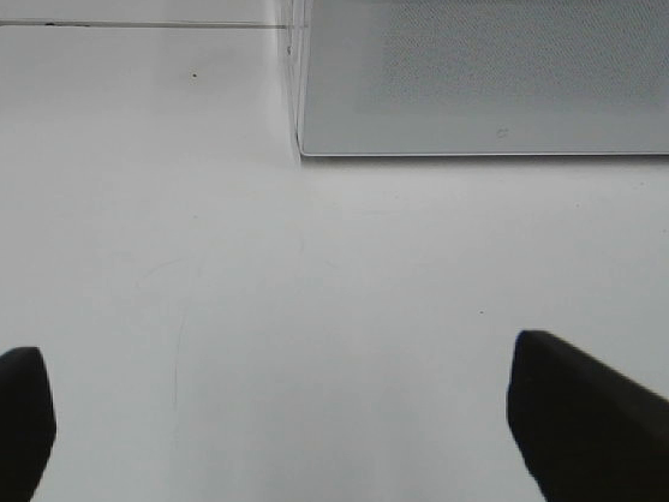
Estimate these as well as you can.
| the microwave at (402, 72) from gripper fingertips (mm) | 401 |
